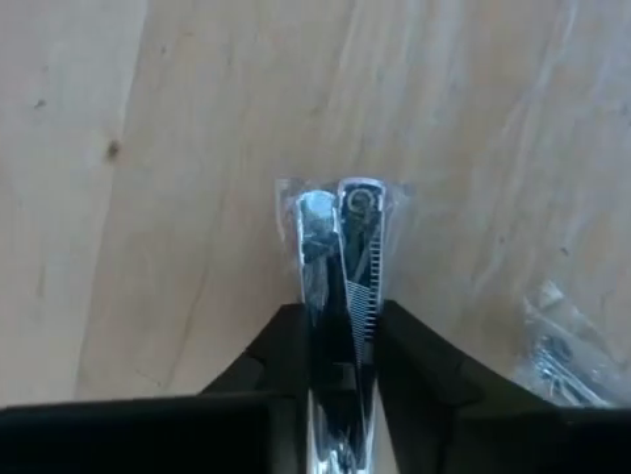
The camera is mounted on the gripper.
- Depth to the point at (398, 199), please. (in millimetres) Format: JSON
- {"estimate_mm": 95}
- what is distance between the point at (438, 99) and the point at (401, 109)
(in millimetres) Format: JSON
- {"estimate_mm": 8}
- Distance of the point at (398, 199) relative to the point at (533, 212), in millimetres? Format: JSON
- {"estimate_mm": 30}
